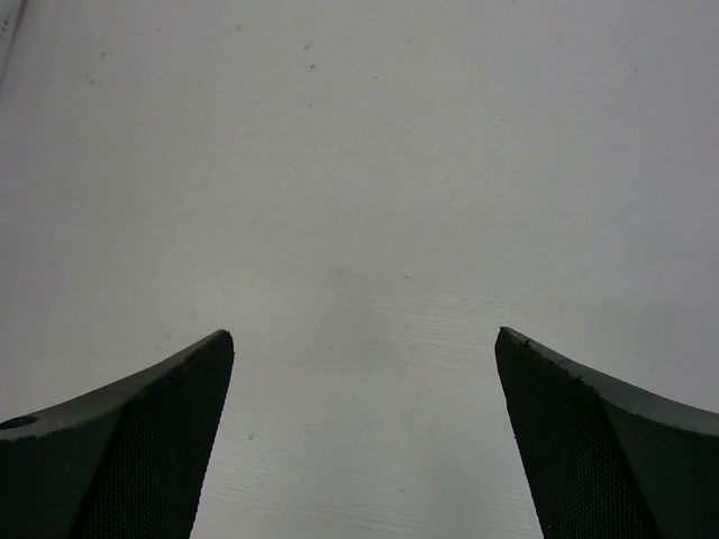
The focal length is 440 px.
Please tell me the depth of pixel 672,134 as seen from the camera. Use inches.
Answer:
15.7 inches
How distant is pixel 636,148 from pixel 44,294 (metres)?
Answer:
0.589 metres
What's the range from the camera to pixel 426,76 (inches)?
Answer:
17.6 inches
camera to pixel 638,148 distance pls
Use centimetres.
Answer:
40.0 centimetres
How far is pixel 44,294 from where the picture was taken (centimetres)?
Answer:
43.9 centimetres
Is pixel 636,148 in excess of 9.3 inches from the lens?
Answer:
Yep
